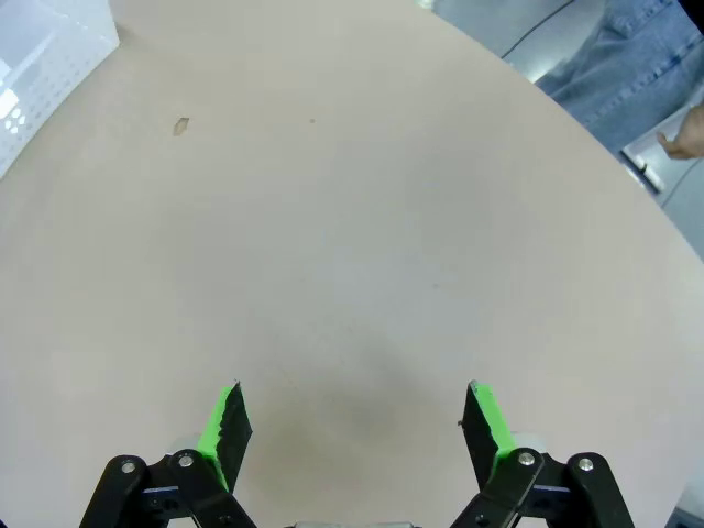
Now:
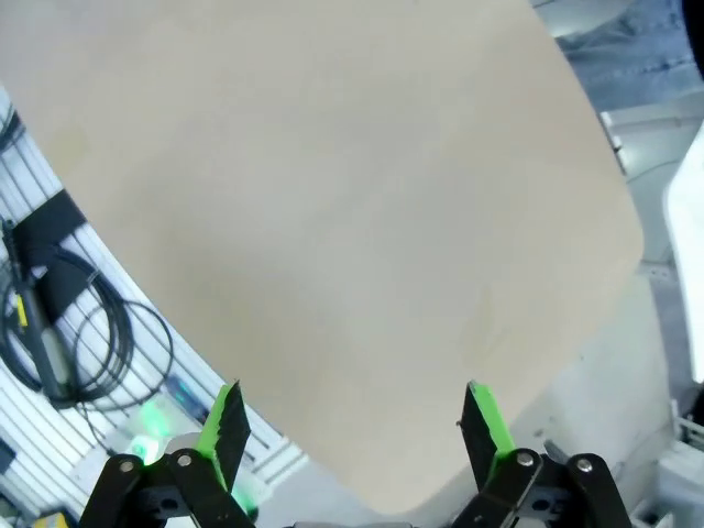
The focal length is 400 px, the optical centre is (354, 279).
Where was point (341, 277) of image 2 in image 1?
out of view
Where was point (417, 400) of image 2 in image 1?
out of view
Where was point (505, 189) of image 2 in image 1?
[537, 368]
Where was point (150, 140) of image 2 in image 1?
[25, 444]
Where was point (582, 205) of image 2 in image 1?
[652, 322]
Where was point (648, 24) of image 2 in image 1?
[636, 17]
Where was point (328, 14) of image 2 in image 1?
[179, 202]
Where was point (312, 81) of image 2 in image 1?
[181, 322]
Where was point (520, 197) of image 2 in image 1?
[563, 366]
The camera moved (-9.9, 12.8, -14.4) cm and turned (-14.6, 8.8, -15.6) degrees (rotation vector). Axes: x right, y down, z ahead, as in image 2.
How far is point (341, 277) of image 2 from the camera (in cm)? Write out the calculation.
In image 1: out of view, so can't triangulate
Estimated depth ≈ 39.8 cm
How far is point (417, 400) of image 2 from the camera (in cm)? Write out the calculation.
In image 1: out of view, so can't triangulate
Estimated depth ≈ 45.0 cm
